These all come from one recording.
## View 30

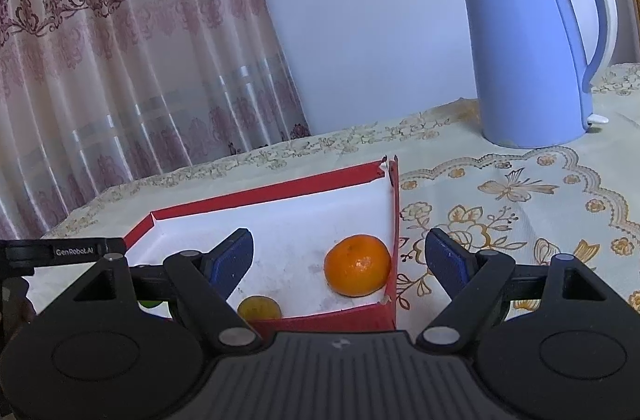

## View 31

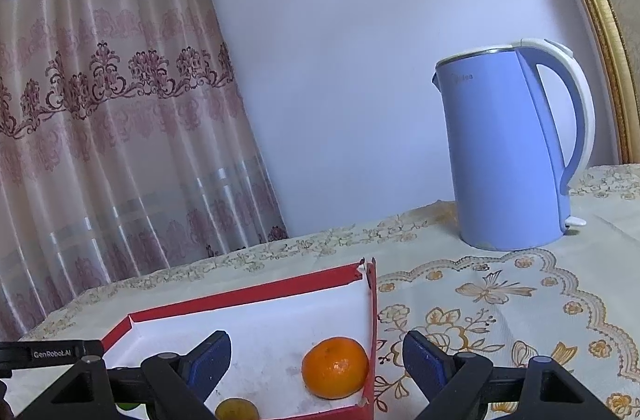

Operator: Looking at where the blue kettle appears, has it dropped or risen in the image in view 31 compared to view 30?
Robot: dropped
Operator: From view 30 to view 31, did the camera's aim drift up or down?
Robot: up
